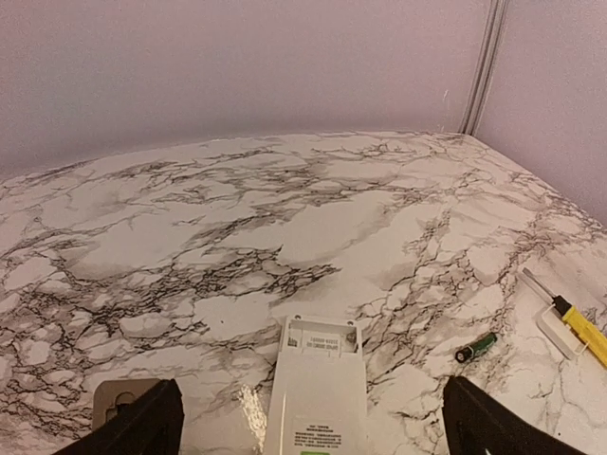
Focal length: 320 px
For the fingers to line up with the screwdriver, the hand should shift 260 mm right.
For the fingertips to be even with the screwdriver, the arm must advance 103 mm.
